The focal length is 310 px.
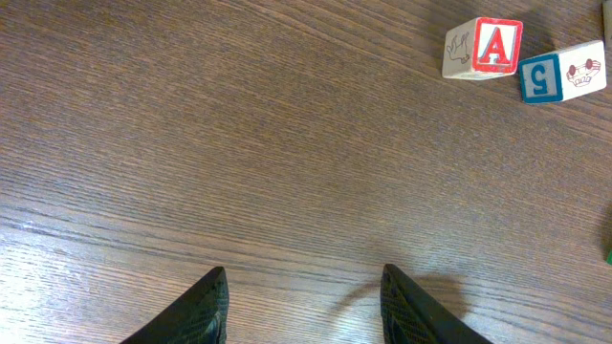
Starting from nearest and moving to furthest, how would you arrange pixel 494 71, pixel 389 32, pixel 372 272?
pixel 494 71 → pixel 389 32 → pixel 372 272

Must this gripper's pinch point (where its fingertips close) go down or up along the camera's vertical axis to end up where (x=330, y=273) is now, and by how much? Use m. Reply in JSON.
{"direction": "down", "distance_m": 0.038}

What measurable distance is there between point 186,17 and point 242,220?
0.129 metres

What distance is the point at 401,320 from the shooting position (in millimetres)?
76

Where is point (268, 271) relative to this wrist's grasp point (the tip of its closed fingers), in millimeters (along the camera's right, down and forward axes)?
(-25, 34, 119)

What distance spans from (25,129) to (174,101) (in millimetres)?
86

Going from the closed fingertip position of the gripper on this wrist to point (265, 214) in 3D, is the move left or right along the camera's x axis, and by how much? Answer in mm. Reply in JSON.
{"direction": "left", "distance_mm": 26}

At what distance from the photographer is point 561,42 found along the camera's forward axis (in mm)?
218

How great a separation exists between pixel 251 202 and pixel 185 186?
4.3cm

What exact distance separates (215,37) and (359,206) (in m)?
0.143

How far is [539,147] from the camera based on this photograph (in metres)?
0.229

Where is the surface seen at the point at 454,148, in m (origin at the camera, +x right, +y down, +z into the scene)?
(0.105, -0.018, 0.219)

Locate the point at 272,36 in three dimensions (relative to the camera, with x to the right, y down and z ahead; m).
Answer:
(-0.021, -0.085, 0.191)

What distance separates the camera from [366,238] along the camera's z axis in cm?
22.0

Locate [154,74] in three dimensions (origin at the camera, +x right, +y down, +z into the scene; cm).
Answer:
(-9.1, -6.0, 18.5)

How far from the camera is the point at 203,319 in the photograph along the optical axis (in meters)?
0.073

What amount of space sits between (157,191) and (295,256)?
0.100m

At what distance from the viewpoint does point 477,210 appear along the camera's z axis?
0.230 m

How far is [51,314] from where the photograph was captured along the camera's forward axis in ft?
0.649

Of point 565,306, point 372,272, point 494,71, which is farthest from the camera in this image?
point 565,306

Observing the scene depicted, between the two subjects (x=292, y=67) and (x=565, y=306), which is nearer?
(x=292, y=67)

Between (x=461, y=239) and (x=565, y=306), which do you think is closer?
(x=461, y=239)

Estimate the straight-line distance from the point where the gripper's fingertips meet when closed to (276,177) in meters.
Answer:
0.115

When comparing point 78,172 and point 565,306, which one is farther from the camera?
point 565,306

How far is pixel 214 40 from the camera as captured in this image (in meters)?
0.187

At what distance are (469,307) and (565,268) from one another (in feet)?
0.285

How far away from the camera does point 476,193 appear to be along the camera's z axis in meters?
0.227
